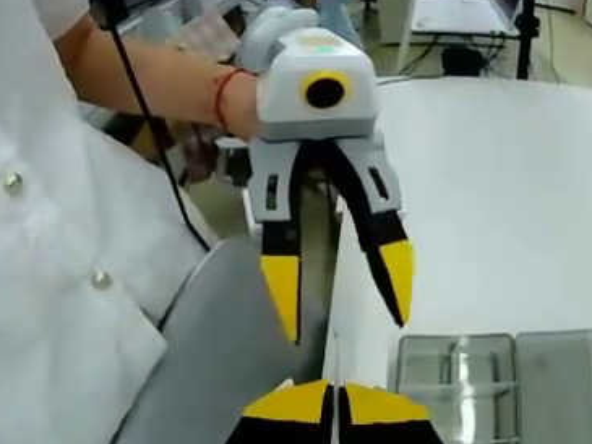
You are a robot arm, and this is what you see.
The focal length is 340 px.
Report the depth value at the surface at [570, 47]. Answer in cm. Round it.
221 cm
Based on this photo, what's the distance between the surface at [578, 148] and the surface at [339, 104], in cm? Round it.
56 cm
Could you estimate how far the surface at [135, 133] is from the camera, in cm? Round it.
155 cm
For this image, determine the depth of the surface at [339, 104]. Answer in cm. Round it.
19 cm
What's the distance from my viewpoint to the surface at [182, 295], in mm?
275 mm
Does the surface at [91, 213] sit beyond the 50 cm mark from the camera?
No
